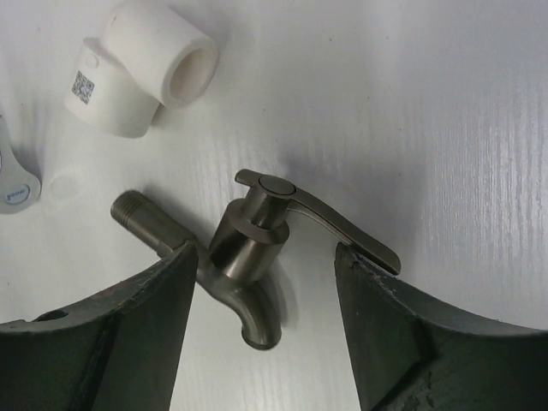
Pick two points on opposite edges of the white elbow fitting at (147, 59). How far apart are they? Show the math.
Physical size ≈ 5.8 cm
Opposite edges: (99, 127), (179, 16)
Size in pixels = sqrt((179 - 99)^2 + (127 - 16)^2) = 137 px
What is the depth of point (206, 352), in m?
0.195
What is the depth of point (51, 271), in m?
0.231
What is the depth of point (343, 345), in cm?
16.1
